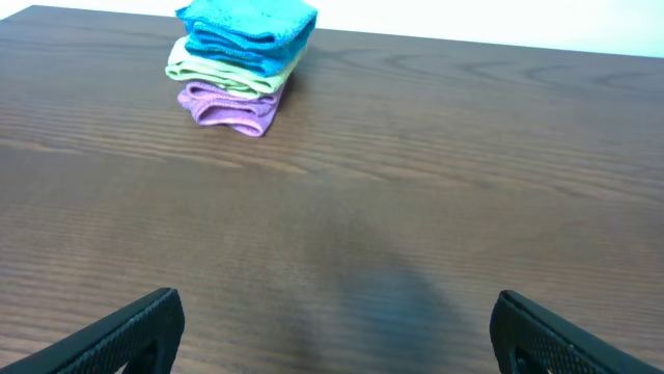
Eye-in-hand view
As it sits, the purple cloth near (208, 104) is 1.4 inches tall.
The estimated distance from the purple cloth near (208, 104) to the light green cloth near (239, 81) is 1.6 inches.
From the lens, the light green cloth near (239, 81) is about 13.0 inches away.
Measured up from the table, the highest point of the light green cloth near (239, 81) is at 2.6 inches.
